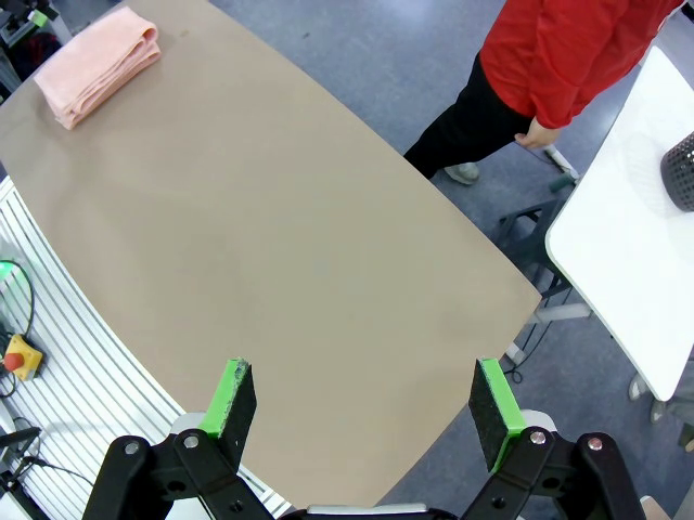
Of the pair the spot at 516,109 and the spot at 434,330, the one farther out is the spot at 516,109.
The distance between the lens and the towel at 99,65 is 61.5 cm.
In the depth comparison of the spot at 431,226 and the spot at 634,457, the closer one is the spot at 431,226.
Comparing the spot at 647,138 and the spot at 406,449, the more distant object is the spot at 647,138.
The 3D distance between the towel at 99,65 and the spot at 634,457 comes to 284.5 cm.
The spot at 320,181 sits 69.7 cm from the camera.
